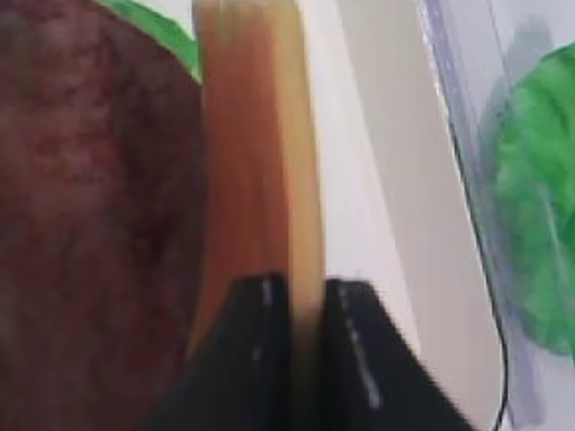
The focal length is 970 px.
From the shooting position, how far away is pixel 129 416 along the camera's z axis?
19.1 centimetres

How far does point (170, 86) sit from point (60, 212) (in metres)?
0.033

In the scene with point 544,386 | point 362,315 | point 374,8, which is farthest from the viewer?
point 544,386

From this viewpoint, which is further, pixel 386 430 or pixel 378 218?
pixel 378 218

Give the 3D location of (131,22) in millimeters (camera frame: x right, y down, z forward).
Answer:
(-33, -41, 203)

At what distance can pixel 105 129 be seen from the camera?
186mm

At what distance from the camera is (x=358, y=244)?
10.71 inches

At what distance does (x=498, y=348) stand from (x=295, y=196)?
17.4 centimetres

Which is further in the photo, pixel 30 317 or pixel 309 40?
pixel 309 40

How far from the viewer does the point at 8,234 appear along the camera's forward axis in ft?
0.584

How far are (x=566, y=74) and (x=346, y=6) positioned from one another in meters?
0.072

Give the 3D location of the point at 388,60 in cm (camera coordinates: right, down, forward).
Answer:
(2.8, -4.2, 26.1)

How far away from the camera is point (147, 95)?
0.190 metres

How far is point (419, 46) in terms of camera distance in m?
0.255

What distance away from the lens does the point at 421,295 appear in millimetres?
281

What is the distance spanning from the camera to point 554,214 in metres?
0.295

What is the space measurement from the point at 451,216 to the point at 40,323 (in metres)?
0.126

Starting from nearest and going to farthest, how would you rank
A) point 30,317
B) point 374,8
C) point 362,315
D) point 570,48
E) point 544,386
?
point 362,315 → point 30,317 → point 374,8 → point 570,48 → point 544,386

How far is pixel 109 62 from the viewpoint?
0.185 meters

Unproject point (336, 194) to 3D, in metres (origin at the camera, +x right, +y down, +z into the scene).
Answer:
(0.014, -0.006, 0.267)

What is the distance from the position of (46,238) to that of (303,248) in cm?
8.1

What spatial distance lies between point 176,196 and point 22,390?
4.5 cm

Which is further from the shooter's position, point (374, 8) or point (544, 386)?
point (544, 386)
